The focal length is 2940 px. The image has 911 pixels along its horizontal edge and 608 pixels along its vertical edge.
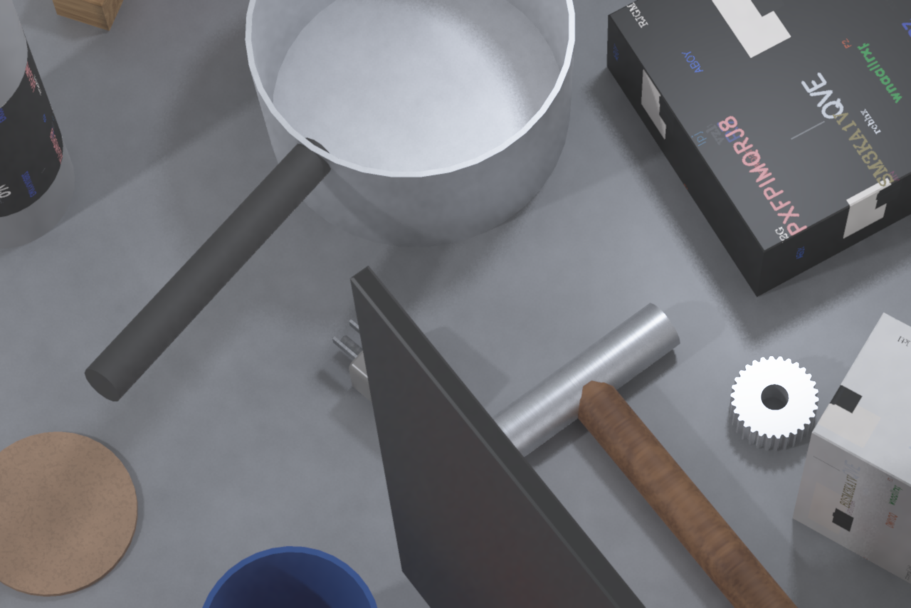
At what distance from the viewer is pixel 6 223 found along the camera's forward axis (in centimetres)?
154.6

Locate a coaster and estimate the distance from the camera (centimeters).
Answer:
(62,513), 151.2 centimeters

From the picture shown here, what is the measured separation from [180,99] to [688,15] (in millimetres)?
282

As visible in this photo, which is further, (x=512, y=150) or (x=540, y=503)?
(x=512, y=150)

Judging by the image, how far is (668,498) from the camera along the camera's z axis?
1483 millimetres

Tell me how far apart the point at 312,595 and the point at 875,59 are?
0.406 m

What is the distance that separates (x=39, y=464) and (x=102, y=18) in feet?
0.838

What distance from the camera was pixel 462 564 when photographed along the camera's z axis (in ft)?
3.885

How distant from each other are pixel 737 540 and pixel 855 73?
253mm

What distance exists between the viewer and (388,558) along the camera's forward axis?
150.1 centimetres

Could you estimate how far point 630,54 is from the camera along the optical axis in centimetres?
154.3

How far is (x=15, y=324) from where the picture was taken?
1558 mm

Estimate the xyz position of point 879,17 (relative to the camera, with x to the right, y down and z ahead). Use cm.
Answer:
(22.2, -15.0, 154.0)

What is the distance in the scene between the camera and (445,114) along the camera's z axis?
159.1 cm

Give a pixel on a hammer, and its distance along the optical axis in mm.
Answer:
(640,450), 1492 mm

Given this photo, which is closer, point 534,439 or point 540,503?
point 540,503

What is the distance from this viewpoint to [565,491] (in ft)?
4.960

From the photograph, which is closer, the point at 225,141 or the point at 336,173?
the point at 336,173

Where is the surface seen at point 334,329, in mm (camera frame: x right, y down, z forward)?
(-64, 13, 1550)
